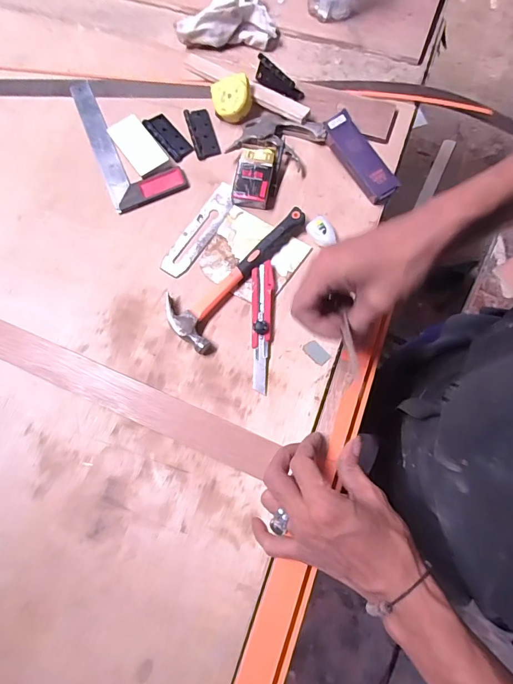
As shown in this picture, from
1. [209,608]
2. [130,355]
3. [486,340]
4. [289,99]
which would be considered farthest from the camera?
[289,99]

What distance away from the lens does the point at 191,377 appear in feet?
1.885

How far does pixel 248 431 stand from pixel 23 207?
1.761 feet

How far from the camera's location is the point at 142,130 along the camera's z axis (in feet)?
2.222

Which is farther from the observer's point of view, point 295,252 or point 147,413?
point 295,252

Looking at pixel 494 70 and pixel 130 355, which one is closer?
pixel 130 355

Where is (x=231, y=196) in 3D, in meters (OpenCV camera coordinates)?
(-0.040, -0.236, 0.642)

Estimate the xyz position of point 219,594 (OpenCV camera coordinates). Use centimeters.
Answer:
(-4.6, 31.7, 49.6)

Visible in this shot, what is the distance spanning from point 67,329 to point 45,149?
1.170 ft

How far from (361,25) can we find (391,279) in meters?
0.712

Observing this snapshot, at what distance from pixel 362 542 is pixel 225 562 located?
269 millimetres

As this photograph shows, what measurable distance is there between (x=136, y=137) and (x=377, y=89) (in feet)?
1.437

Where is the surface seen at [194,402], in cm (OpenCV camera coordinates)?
(-8.9, 8.6, 56.2)

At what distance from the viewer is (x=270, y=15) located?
0.766 meters

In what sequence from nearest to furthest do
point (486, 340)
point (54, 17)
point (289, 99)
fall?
1. point (486, 340)
2. point (289, 99)
3. point (54, 17)

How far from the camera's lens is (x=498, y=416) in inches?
12.43

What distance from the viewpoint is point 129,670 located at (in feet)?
1.543

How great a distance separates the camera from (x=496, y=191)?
0.290m

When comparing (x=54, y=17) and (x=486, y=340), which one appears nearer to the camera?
(x=486, y=340)

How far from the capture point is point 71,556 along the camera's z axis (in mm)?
511

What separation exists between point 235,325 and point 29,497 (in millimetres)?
368

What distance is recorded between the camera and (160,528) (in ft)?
1.698

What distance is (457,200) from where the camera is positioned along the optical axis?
298 mm
